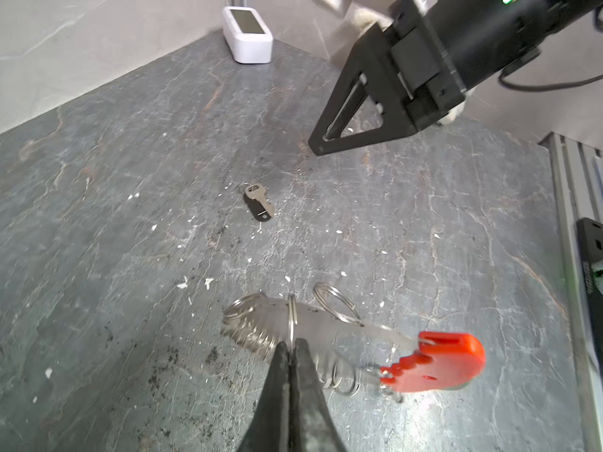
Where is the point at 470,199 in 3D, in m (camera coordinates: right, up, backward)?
(0.242, 0.037, -0.371)

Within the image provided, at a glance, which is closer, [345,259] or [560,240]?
[345,259]

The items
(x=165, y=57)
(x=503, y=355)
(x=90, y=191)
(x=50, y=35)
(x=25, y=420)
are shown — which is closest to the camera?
(x=25, y=420)

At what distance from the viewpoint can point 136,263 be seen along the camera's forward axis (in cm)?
25.4

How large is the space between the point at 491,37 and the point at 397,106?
59mm

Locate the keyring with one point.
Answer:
(283, 325)

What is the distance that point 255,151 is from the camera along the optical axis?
36.3 centimetres

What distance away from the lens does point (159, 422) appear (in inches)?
7.67

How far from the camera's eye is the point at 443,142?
43.7cm

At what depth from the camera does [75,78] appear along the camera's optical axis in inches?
14.78

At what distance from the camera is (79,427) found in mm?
187

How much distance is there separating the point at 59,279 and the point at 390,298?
327mm

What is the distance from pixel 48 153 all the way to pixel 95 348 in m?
0.255

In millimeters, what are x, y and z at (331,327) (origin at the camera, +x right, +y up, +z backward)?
(29, -91, -250)

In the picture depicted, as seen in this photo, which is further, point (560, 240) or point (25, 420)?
point (560, 240)

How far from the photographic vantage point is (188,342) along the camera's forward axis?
0.737 ft

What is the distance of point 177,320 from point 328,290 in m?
0.147

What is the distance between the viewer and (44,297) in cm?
22.6
